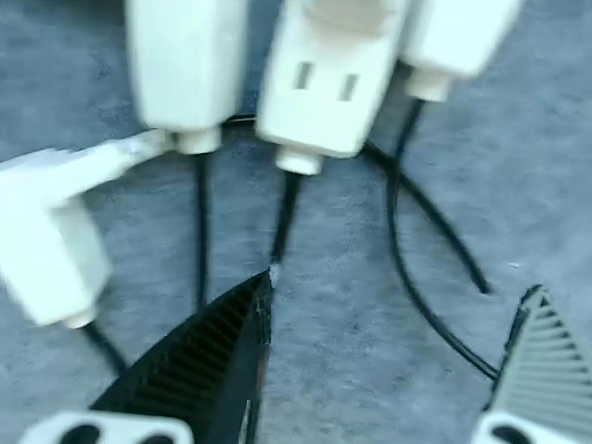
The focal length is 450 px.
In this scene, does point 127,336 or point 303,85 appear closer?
point 303,85

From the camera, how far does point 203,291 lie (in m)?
0.156

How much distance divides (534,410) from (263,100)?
90 millimetres

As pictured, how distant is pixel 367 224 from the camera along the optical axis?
15.2cm

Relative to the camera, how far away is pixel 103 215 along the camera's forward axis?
0.504 feet

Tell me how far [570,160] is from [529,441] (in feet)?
0.334

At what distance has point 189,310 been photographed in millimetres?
169

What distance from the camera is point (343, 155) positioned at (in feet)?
0.398

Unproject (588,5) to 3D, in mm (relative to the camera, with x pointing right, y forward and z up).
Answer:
(80, 124, 59)

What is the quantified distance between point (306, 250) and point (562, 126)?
8.8cm

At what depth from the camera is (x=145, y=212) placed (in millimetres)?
153

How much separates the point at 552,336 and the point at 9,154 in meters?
0.162

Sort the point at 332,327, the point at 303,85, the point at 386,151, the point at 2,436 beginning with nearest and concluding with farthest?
the point at 303,85
the point at 386,151
the point at 332,327
the point at 2,436

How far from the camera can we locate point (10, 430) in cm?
19.3

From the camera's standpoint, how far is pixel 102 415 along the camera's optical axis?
7.5 centimetres

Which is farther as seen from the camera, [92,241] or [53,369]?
[53,369]

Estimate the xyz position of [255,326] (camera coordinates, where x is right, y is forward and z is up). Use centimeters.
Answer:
(-1.0, 11.6, -2.7)

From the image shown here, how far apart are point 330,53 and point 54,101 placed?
0.087 metres

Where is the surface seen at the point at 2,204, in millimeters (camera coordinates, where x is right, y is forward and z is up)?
(-79, 123, 5)

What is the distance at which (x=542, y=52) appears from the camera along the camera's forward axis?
0.423 feet

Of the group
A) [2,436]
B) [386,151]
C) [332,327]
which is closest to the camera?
[386,151]

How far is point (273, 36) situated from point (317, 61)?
0.026 m

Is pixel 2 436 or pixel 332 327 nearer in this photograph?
pixel 332 327
